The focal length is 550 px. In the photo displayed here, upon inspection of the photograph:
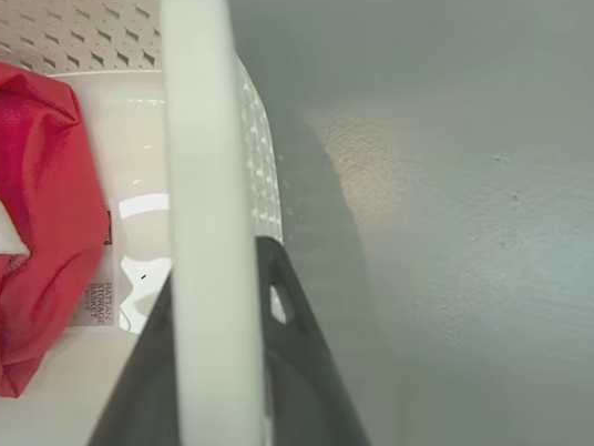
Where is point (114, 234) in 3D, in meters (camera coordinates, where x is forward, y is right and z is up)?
(0.229, -0.078, -0.005)

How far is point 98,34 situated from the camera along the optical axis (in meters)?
0.202

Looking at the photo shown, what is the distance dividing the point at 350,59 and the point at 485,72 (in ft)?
0.170

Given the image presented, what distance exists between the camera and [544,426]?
20.1 cm

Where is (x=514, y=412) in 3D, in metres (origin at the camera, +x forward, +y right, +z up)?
(0.204, 0.079, -0.069)

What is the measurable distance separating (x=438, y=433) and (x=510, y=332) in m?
0.047

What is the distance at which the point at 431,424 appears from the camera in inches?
8.28

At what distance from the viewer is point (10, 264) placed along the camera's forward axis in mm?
198

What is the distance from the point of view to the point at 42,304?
0.208 metres

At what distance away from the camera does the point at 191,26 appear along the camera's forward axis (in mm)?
75

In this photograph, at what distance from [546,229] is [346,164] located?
0.254ft

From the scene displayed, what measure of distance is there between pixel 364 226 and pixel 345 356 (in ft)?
0.172

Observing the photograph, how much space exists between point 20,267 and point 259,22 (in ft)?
0.464

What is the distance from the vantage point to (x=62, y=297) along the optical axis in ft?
0.687

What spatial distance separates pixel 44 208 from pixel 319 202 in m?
0.111

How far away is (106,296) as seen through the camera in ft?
0.752

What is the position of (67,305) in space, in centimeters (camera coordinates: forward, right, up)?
(21.1, -9.2, -3.3)

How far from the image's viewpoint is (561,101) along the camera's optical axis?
0.206 metres
